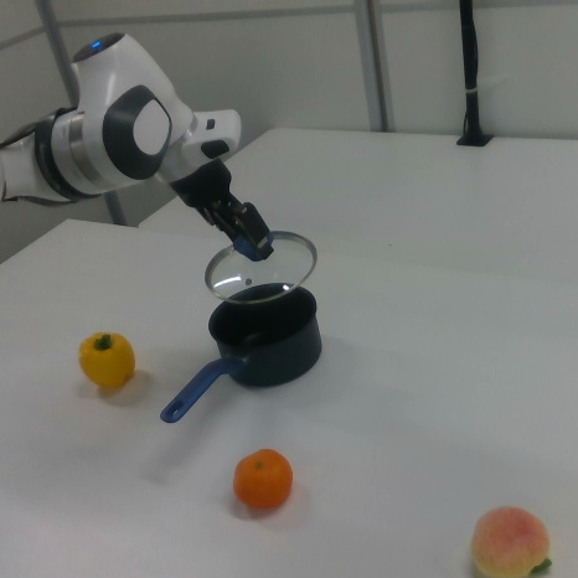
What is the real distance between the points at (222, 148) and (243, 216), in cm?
9.7
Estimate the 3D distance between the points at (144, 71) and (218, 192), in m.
0.183
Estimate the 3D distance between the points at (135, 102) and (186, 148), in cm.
10.2
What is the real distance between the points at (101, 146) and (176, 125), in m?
0.128
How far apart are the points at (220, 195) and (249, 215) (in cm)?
4.6
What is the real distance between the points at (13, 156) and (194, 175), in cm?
22.0
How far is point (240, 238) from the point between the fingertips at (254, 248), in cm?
3.2
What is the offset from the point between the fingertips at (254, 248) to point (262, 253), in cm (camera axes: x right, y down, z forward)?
1.5, 0.9, -3.4
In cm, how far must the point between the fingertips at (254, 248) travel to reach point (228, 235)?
4.3
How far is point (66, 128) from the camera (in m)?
0.830
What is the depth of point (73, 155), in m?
0.825
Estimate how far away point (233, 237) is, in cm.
110.8
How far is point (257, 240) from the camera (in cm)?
102.3
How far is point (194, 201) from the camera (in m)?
0.987
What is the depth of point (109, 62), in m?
0.837
